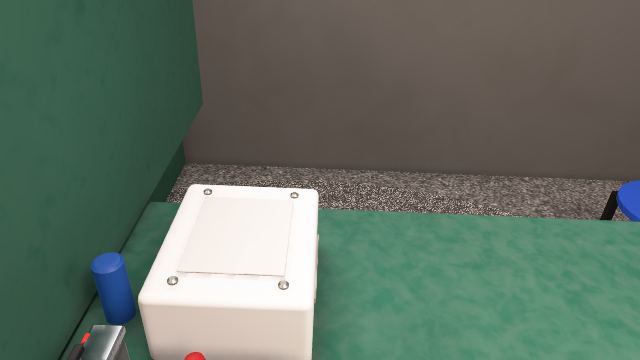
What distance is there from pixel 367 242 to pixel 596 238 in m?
0.56

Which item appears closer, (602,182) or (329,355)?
(329,355)

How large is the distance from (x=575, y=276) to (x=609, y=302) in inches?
3.30

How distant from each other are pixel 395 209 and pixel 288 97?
829 millimetres

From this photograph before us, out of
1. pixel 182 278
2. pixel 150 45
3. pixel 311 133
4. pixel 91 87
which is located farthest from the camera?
pixel 311 133

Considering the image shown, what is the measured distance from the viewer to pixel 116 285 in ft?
2.83

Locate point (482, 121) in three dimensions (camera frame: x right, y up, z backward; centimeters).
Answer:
(89.5, 32.2, -267.1)

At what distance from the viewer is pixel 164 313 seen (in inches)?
30.32

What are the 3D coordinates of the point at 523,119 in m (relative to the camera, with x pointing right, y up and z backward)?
(1.116, 0.332, -2.658)

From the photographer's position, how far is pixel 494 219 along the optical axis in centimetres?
123.2

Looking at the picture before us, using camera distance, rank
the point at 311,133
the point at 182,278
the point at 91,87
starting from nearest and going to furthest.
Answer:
1. the point at 182,278
2. the point at 91,87
3. the point at 311,133

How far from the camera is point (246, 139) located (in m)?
2.77

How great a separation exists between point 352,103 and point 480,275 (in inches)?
67.09

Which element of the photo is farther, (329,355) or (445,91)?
(445,91)

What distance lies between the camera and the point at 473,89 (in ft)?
8.44

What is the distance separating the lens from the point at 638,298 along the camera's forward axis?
101.3 centimetres

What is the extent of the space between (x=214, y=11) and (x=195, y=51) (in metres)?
0.85

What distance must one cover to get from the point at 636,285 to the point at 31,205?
1181 millimetres

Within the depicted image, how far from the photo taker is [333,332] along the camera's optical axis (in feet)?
2.99

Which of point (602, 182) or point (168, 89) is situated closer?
point (168, 89)

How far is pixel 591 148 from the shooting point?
2.74 meters

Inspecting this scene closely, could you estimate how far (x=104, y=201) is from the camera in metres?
1.00

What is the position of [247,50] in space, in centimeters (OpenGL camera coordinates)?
(-37.3, 66.5, -249.1)
